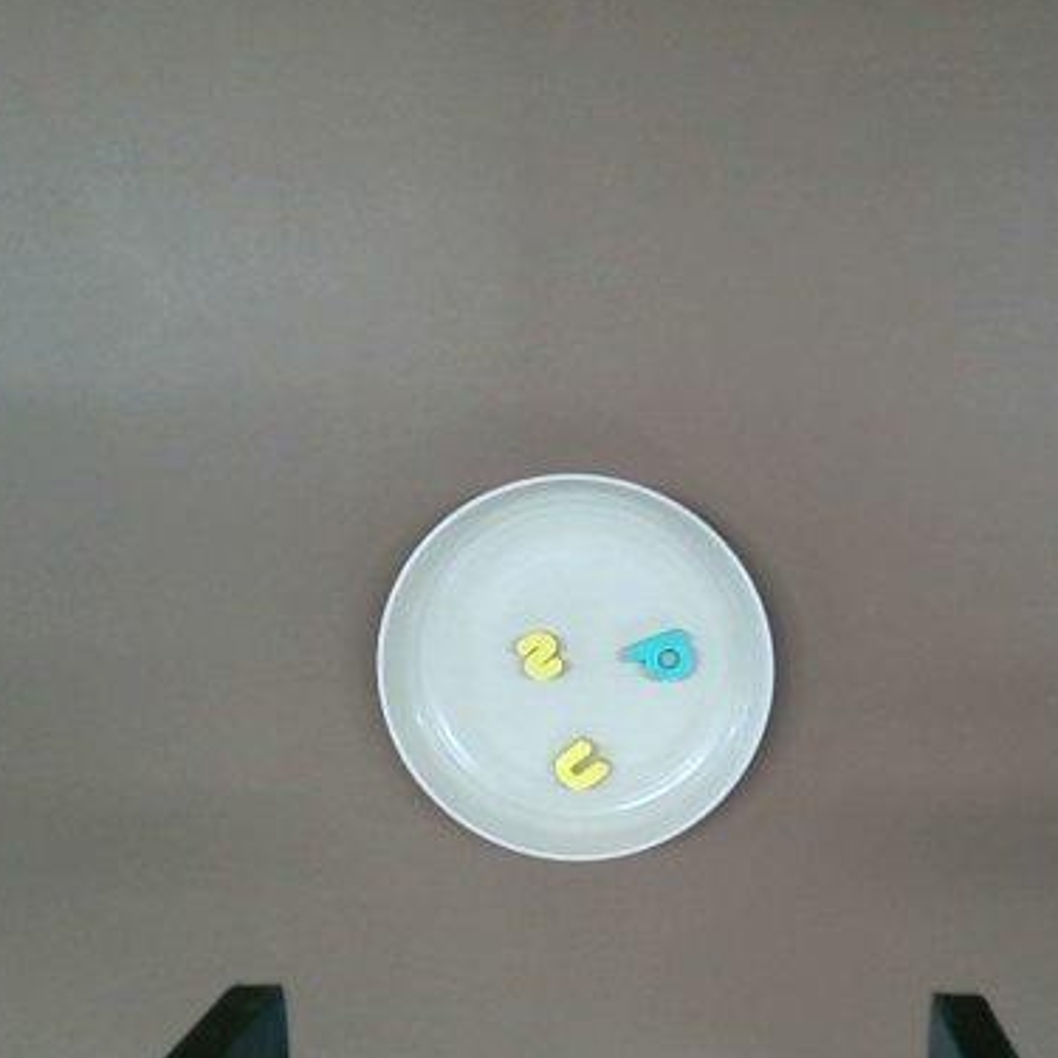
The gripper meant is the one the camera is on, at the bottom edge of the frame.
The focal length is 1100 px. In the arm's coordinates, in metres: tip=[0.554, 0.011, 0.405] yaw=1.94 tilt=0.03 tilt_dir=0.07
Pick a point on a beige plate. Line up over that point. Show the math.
Beige plate: pixel (430, 743)
Spot straight below the gripper: (668, 620)
Error right in the picture ~ -0.124 m
Error up in the picture ~ -0.061 m
Picture right, in the arm's axes = (cos(yaw), sin(yaw)) = (cos(1.94), sin(1.94)) = (-0.361, 0.933)
Picture up, in the arm's axes = (-sin(yaw), cos(yaw)) = (-0.933, -0.361)
Move = error right * picture right + error up * picture up = -0.124 * (-0.361, 0.933) + (-0.061) * (-0.933, -0.361) = (0.102, -0.094) m
Goal = tip + move = (0.554, 0.011) + (0.102, -0.094) = (0.656, -0.083) m
Distance to move = sqrt(0.102**2 + (-0.094)**2) = 0.139 m
Lined up already (within 0.02 m)? 0.139 >= 0.02, so no
